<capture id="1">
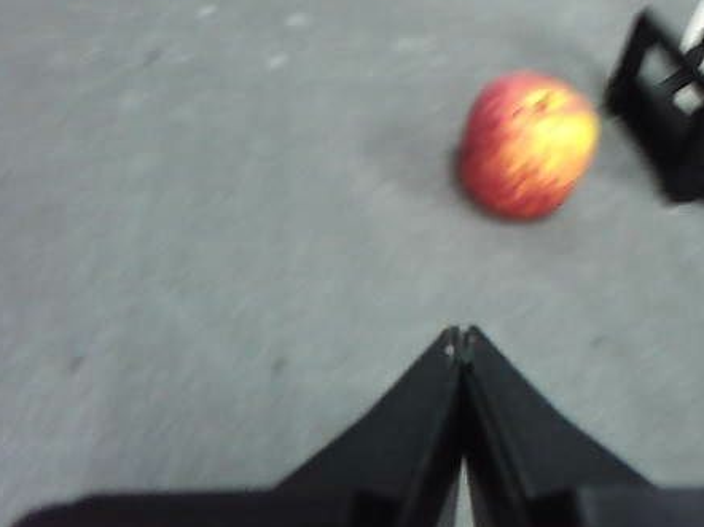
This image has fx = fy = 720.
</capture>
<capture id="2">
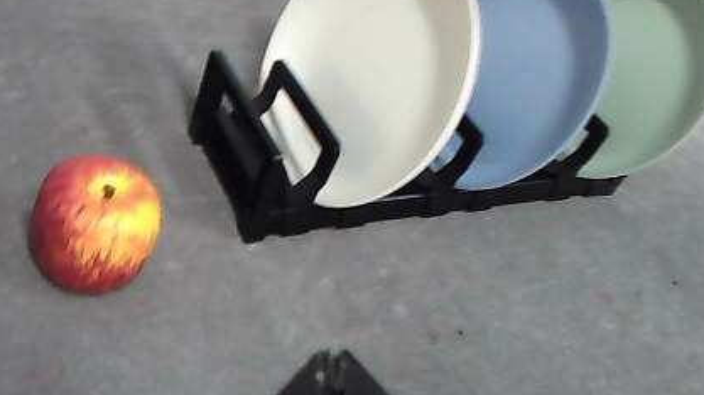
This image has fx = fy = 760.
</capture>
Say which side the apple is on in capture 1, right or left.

Right

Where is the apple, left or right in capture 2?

Left

